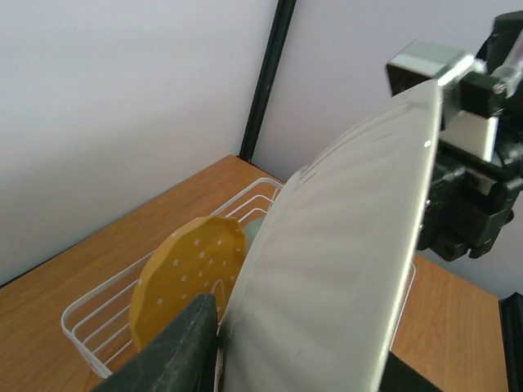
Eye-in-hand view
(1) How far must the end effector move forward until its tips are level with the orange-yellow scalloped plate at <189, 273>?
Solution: 9.4 inches
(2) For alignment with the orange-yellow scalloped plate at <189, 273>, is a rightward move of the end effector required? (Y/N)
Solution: N
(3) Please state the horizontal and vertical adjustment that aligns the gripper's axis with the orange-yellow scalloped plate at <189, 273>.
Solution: left by 3.5 inches, down by 6.8 inches
